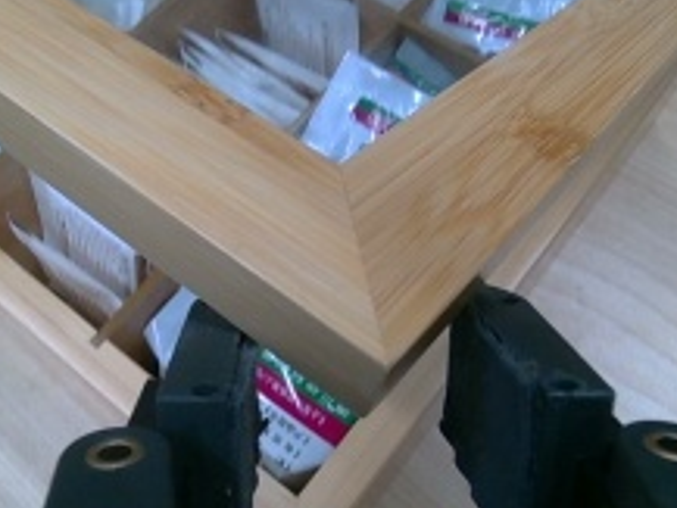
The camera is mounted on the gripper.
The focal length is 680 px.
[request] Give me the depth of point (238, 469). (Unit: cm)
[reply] around 7.3 centimeters
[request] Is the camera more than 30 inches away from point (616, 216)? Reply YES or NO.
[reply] NO
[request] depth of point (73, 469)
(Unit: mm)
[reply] around 64 millimeters
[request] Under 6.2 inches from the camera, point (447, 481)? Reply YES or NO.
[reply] NO
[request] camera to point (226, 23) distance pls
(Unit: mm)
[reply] around 252 millimeters
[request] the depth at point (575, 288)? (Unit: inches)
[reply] around 10.3 inches
